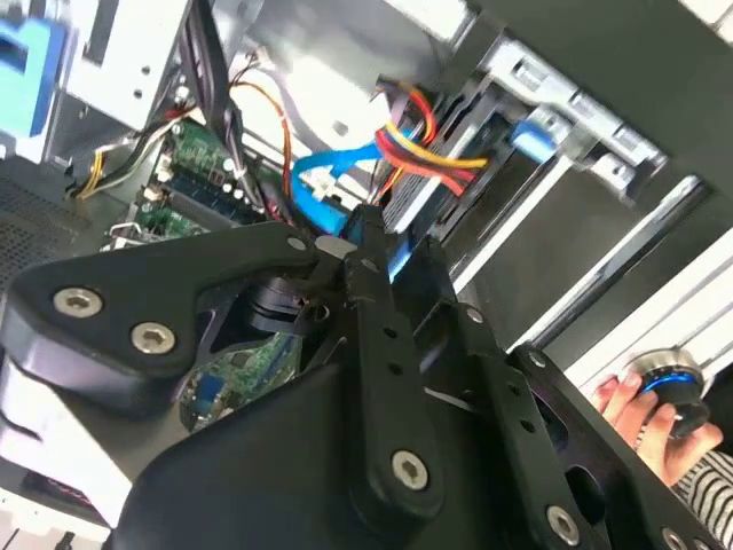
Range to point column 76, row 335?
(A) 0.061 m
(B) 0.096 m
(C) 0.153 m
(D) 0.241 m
(A) 0.061 m
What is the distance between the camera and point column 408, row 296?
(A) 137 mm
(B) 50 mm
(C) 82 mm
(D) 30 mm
(A) 137 mm
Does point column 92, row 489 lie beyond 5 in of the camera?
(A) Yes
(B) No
(B) No
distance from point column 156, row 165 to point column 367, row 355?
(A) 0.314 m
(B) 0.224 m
(A) 0.314 m
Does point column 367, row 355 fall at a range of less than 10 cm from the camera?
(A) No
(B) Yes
(B) Yes
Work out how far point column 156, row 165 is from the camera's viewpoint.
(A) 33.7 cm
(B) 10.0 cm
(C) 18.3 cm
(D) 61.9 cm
(A) 33.7 cm
